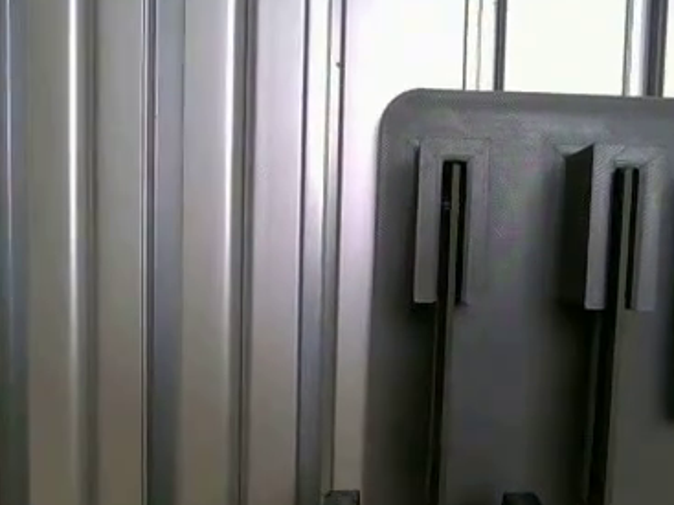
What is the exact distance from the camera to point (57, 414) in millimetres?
189

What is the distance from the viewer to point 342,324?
18.3 cm

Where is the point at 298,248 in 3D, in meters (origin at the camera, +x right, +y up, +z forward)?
(-0.010, 0.001, 0.185)

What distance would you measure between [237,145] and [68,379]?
0.245ft

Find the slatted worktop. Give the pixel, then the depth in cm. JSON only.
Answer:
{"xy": [65, 316], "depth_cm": 18.9}

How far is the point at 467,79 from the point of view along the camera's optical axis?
0.183 meters

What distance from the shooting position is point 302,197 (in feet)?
0.608

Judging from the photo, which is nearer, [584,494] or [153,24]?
[584,494]

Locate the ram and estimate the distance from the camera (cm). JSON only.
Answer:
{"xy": [436, 406], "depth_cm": 17.2}

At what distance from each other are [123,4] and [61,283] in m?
0.073

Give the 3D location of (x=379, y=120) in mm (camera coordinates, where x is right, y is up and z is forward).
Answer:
(11, 33, 183)

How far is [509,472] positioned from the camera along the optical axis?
0.172 meters

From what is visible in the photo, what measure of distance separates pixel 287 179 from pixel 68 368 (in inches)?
2.95

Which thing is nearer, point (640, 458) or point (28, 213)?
point (640, 458)

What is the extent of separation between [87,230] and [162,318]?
0.098 ft

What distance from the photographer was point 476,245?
15.7cm

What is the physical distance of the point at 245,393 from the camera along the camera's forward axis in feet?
0.611

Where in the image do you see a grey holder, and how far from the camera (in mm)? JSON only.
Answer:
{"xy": [513, 390], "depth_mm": 172}

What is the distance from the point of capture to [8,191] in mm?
193
